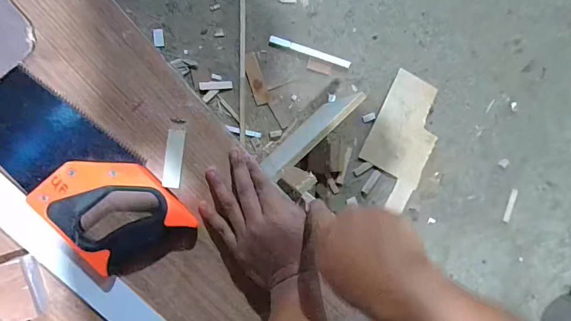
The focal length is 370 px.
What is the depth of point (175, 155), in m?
0.43
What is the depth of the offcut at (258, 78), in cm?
118.2
